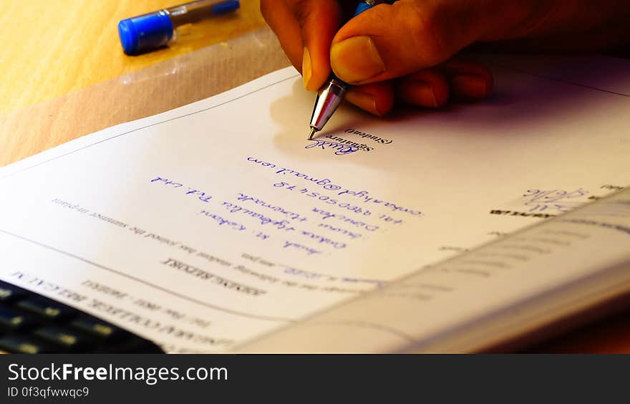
Operator: Find out if the blue marker cap near (145, 32) is farther than 26 cm from the camera
Yes or no?
Robot: yes
Operator: Which is further into the scene, pixel (423, 157) or pixel (11, 345)?
Robot: pixel (423, 157)
Operator: Is it pixel (209, 234) or pixel (378, 22) that's closer to the camera?
Robot: pixel (209, 234)
Operator: Estimate, in the real 3D scene, the distance from pixel (378, 22) to the blue marker cap near (145, 32).
Robot: 9.3 cm
Operator: What distance is there between pixel (209, 234) and pixel (11, 345)?
Robot: 4.9 cm
